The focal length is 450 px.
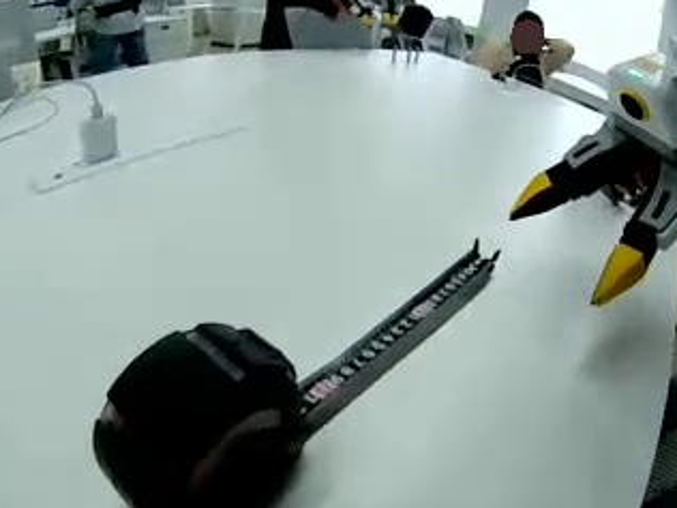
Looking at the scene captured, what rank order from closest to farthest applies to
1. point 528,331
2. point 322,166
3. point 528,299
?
1. point 528,331
2. point 528,299
3. point 322,166

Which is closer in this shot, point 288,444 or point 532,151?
point 288,444

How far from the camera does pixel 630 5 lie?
12.577 ft

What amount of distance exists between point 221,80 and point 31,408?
2.841ft

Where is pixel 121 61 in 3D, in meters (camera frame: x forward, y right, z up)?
(2.547, -1.370, 1.322)

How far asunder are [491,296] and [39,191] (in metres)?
0.47

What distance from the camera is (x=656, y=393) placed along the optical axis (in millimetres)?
291

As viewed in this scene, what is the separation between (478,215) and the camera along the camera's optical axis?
49.2 centimetres

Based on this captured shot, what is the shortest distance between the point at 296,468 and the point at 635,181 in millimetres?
337

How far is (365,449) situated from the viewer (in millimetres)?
225

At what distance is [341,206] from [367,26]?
146.6 cm

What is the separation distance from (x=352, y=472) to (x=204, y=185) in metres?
0.34

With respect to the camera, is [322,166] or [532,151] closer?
[322,166]

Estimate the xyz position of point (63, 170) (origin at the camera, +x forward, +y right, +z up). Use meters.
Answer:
(0.473, -0.327, 0.115)

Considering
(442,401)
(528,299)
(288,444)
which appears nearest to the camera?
(288,444)

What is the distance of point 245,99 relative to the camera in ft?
2.59

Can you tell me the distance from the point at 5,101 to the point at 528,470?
1.14 meters

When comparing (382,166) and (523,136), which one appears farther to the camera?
(523,136)

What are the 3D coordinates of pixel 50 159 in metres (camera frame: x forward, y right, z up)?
(0.503, -0.371, 0.140)

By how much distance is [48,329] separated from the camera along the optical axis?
10.28 inches

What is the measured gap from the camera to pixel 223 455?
0.14 metres

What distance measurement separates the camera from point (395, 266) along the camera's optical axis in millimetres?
374

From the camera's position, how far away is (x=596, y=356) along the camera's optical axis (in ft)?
1.03
